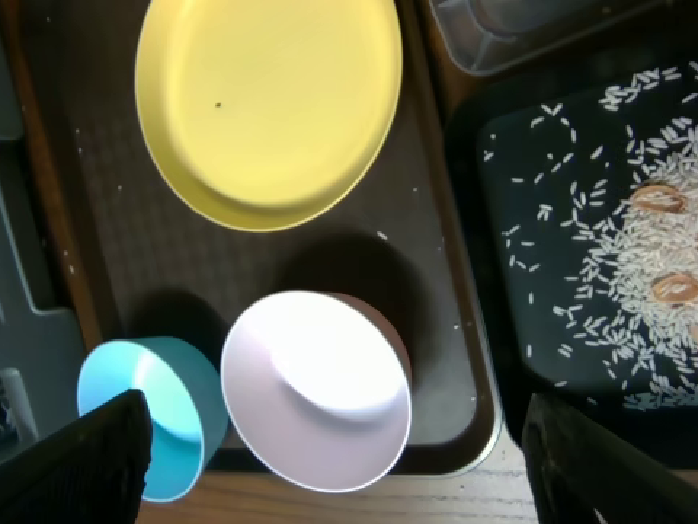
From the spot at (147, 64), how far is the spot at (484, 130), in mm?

224 mm

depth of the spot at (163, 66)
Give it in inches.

12 in

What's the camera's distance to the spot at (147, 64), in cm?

31 cm

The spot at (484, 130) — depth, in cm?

25 cm

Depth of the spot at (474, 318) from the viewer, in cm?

27 cm

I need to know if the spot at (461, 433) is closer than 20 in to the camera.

Yes

